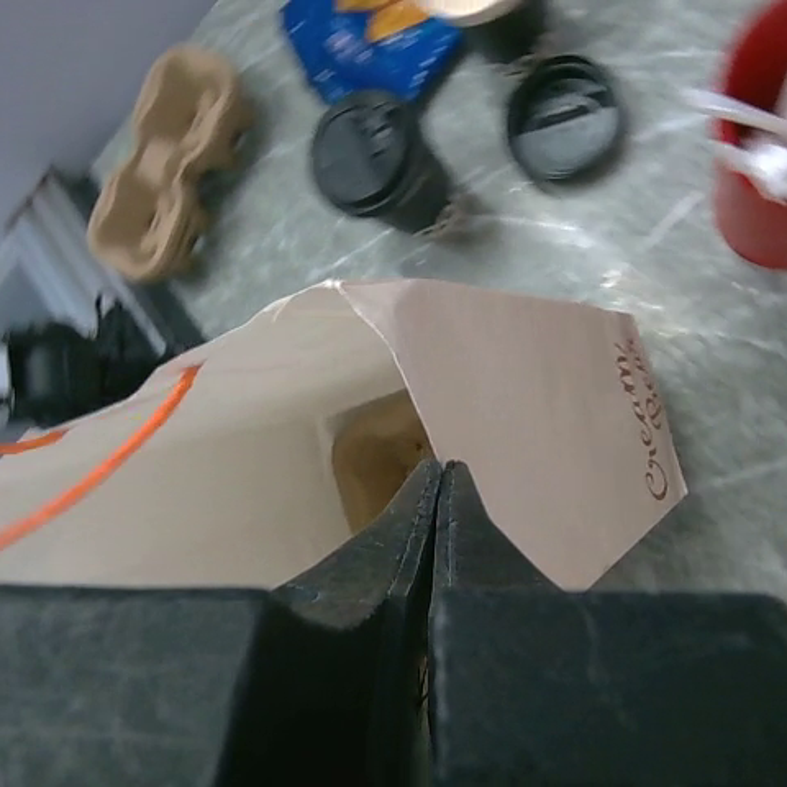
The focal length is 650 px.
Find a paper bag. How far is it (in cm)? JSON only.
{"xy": [530, 389], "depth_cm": 20.9}
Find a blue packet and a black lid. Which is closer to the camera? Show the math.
Blue packet: pixel (330, 41), depth ~ 55.2 cm
Black lid: pixel (563, 113), depth ~ 49.8 cm
Comparison: 49.8 < 55.2
Closer: black lid
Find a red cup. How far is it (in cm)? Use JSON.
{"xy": [771, 233], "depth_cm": 38.3}
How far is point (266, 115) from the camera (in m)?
0.618
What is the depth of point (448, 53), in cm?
53.4
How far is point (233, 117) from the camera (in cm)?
58.5
